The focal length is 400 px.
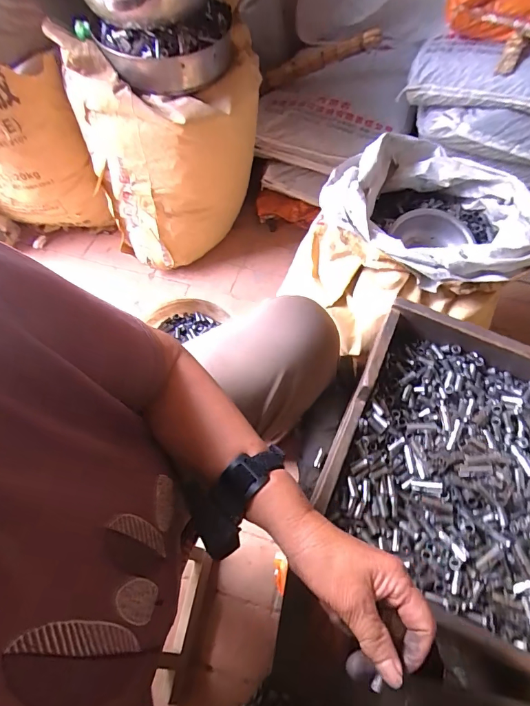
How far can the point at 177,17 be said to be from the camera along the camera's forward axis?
0.62 meters

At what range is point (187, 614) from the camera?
756mm

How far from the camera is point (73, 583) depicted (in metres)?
0.28

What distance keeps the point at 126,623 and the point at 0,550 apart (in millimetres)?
138

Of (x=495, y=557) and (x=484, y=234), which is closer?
(x=495, y=557)

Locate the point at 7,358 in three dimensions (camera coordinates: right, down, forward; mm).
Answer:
(-151, 3, 238)

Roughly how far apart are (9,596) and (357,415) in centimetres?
39.5

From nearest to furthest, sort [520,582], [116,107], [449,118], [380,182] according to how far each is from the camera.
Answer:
[520,582], [116,107], [380,182], [449,118]

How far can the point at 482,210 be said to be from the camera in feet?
2.57

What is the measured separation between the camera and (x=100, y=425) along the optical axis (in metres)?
0.31

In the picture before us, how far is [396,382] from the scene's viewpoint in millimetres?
553

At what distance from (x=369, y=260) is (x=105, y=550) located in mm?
552

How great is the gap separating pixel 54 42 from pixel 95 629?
0.85 meters

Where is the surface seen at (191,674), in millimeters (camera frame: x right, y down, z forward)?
(-129, 566, 712)

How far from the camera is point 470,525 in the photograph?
0.48 m

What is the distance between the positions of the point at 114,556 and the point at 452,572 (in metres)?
0.37

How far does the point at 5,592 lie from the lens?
0.781 feet

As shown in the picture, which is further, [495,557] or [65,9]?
[65,9]

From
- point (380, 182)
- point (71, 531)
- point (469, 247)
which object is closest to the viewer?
point (71, 531)

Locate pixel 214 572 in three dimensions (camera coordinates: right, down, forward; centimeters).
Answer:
(-10.1, 43.7, 80.7)

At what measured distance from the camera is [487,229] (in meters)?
0.76

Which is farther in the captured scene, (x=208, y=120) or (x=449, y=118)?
(x=449, y=118)

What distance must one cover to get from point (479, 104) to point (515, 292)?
1.710 ft
